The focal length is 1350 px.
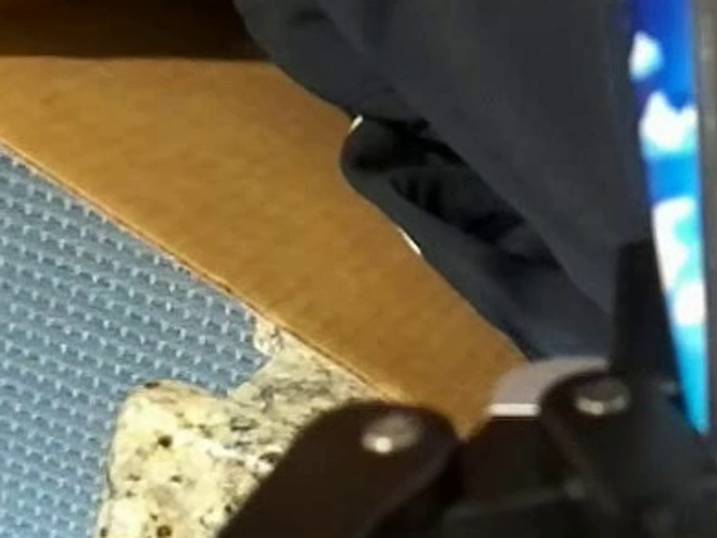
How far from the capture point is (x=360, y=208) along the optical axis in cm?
40.7

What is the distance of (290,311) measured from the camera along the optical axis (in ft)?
1.135

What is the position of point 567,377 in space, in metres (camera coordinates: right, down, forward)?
(0.020, 0.011, 0.130)

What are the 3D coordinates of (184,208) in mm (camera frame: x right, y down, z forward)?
(-43, -16, 364)

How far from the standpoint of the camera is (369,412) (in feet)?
0.400

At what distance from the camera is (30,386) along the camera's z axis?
75.72 inches

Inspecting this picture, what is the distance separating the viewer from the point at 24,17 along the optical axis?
408 mm

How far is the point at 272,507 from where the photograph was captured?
0.112 metres

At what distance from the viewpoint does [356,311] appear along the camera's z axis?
35.9 centimetres

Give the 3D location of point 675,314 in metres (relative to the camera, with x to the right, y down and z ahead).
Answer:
(0.033, 0.005, 0.138)

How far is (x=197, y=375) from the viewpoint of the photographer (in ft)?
5.959

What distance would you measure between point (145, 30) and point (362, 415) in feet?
1.093

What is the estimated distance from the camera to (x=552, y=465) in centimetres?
11.9
